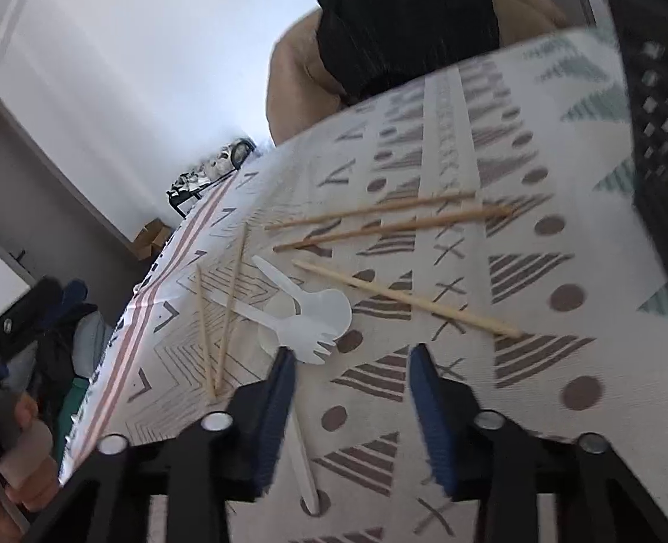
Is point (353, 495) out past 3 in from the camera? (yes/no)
Yes
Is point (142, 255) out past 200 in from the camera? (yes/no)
No
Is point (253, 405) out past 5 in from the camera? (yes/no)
No
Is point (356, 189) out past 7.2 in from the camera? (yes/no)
Yes
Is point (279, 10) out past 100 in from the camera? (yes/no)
No
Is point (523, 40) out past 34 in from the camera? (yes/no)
No
